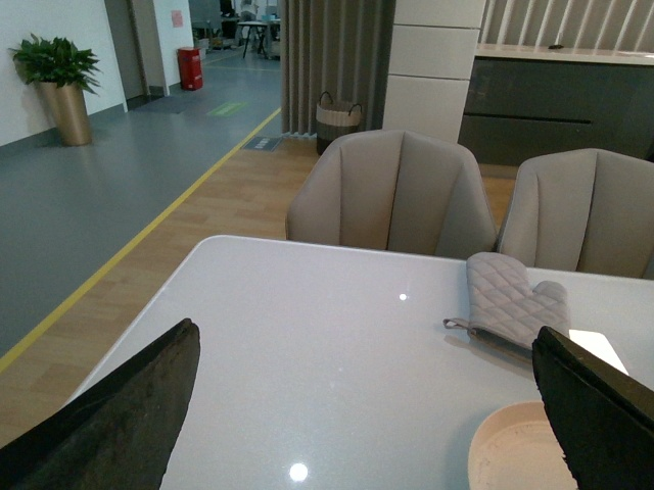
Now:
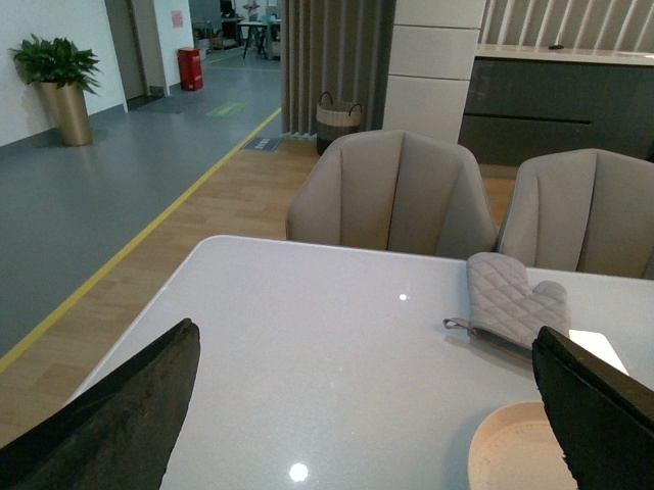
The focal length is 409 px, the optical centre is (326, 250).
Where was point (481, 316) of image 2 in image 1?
[481, 317]
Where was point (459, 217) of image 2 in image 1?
[459, 217]
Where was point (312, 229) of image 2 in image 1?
[311, 229]
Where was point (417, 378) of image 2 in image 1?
[417, 378]
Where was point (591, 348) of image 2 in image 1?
[591, 348]
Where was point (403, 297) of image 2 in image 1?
[403, 297]
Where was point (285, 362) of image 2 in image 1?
[285, 363]
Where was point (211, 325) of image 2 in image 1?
[210, 325]
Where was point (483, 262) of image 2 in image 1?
[483, 262]
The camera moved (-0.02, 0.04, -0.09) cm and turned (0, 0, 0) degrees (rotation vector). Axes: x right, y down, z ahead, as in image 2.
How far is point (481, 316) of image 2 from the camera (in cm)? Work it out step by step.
In image 1: (481, 317)
Lens distortion: small
With the camera's turn undone = (481, 317) rotated by (0, 0, 0) degrees = (481, 317)
Parallax in y = 317 - 316 = 1 px, too small to triangulate
Depth by eye ~ 60.1 cm
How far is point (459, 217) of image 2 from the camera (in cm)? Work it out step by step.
In image 1: (459, 217)
Lens distortion: small
With the camera's turn undone = (459, 217) rotated by (0, 0, 0) degrees = (459, 217)
Parallax in x = 459 - 459 = 0 px, too small to triangulate
Depth by eye ~ 86.4 cm
